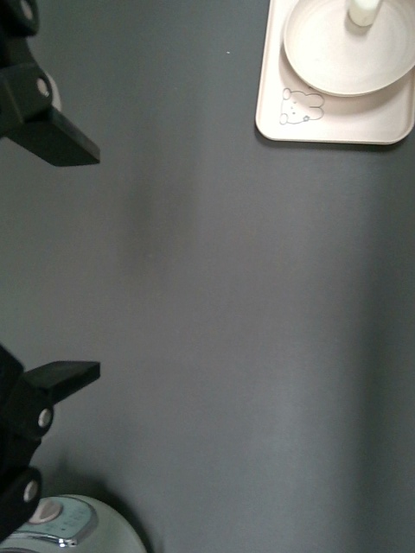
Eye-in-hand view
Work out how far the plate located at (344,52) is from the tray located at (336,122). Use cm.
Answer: 10.8 cm.
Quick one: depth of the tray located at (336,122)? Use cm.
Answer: 48.9 cm.
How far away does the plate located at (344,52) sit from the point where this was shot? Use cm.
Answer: 49.4 cm.
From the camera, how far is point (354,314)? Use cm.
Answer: 46.1 cm.
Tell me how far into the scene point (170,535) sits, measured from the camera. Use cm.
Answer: 47.1 cm.
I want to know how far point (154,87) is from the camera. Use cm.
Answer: 55.2 cm.
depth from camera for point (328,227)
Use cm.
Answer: 47.9 cm.
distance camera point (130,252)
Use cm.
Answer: 52.8 cm.
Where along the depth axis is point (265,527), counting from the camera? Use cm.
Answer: 45.0 cm.
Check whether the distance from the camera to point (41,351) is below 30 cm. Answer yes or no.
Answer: No.
